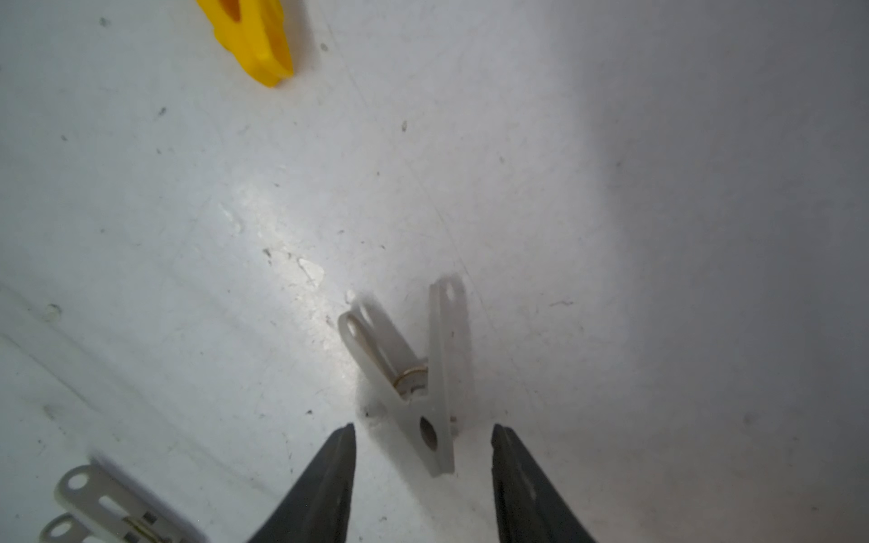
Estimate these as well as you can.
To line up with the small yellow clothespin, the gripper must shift left.
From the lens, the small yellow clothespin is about 72 mm away.
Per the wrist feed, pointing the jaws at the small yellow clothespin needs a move up.
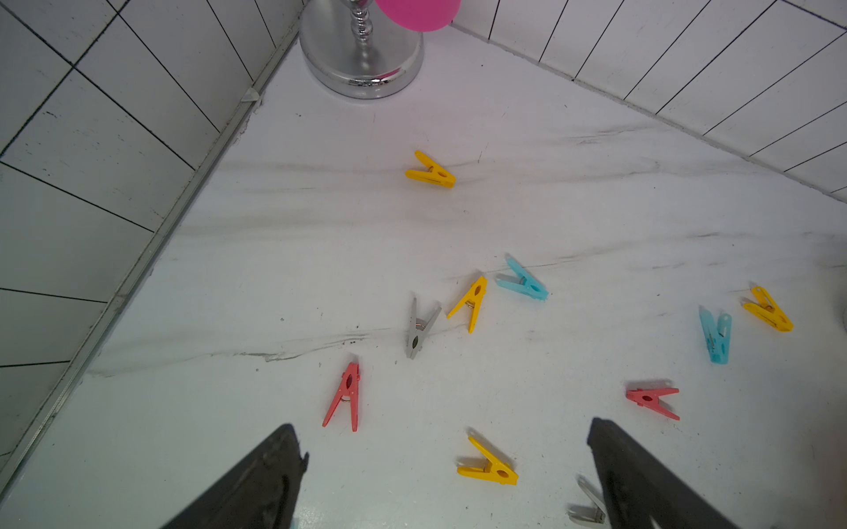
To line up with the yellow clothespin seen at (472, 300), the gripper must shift right.
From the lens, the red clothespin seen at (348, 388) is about 275 mm away.
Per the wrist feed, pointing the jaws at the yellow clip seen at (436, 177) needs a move up.
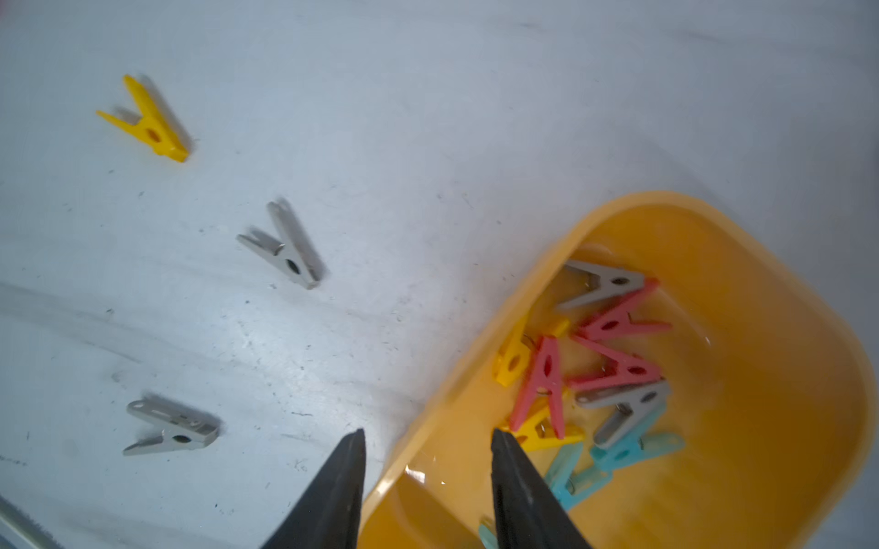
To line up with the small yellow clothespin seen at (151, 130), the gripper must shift left.
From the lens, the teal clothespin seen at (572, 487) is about 197 mm away.
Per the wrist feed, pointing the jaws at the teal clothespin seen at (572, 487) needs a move down.
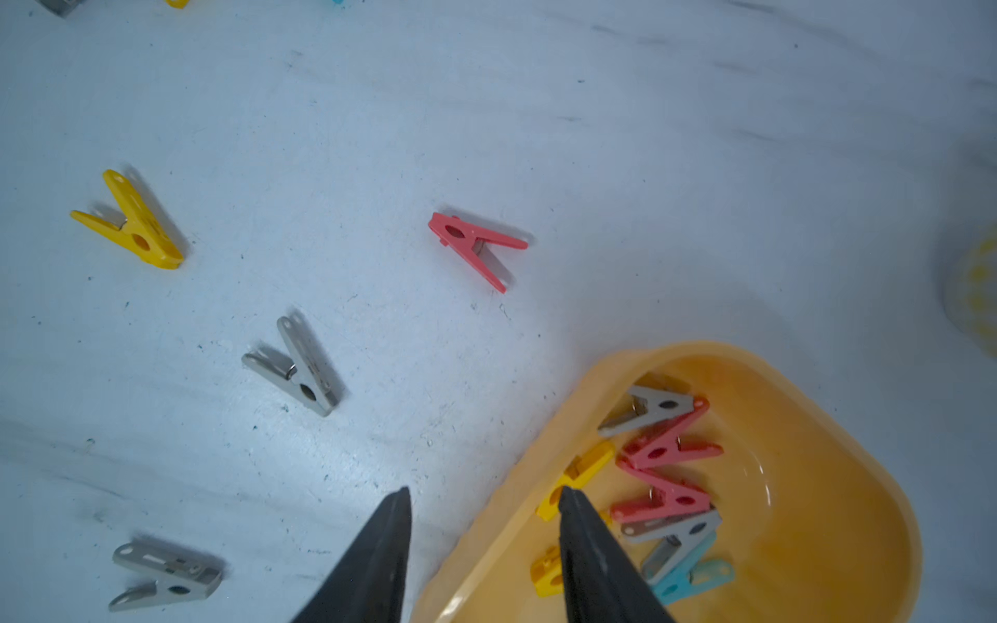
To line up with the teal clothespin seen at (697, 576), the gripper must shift right.
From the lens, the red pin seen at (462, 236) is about 199 mm away.
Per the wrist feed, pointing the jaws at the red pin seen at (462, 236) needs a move up.
